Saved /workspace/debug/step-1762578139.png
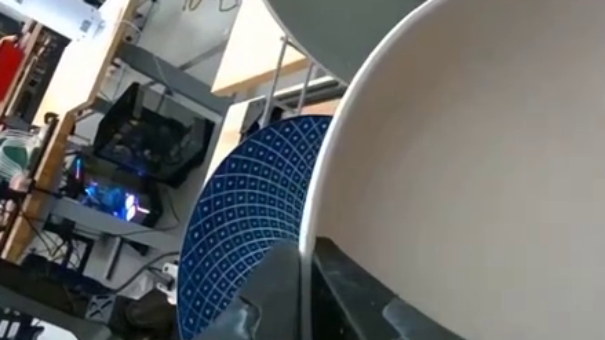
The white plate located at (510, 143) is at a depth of one hundred forty-eight millimetres.
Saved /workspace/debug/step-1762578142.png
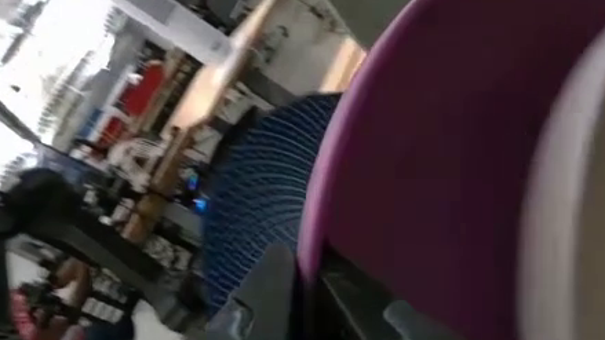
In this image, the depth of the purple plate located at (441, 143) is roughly one hundred forty-two millimetres.
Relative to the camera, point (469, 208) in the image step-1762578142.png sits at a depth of one hundred forty-eight millimetres.
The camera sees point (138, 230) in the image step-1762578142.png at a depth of two thousand thirteen millimetres.
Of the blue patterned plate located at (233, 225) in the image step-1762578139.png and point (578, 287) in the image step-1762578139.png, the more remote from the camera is the blue patterned plate located at (233, 225) in the image step-1762578139.png.
